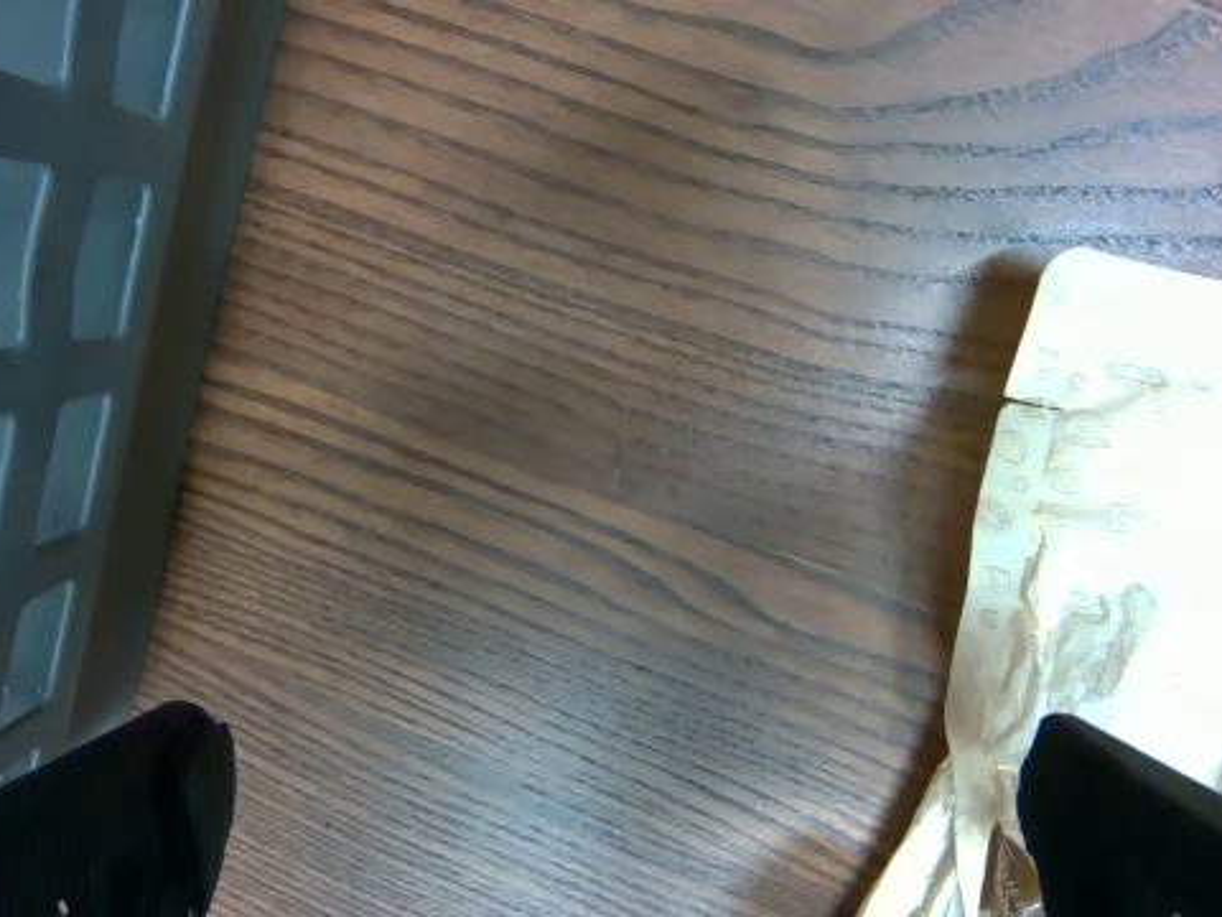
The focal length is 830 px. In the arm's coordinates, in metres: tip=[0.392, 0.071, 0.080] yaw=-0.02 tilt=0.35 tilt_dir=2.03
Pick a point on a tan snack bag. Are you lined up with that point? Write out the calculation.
Tan snack bag: at (1197, 602)
Spot straight below the gripper: (675, 561)
Gap right in the image ≈ 0.082 m
Gap up in the image ≈ 0.010 m, after correcting for the viewing angle (in raw pixels, the point is below the landing spot)
Image right, in the arm's axes = (cos(yaw), sin(yaw)) = (cos(-0.02), sin(-0.02)) = (1.000, -0.020)
Image up, in the arm's axes = (-sin(yaw), cos(yaw)) = (0.020, 1.000)
Move = gap right × image right + gap up × image up = 0.082 × (1.000, -0.020) + 0.010 × (0.020, 1.000) = (0.082, 0.008) m
Goal = tip + move = (0.392, 0.071) + (0.082, 0.008) = (0.474, 0.079) m
Length of the move = √(0.082² + 0.008²) = 0.082 m
Lined up (within 0.02 m)? 0.082 ≥ 0.02, so no
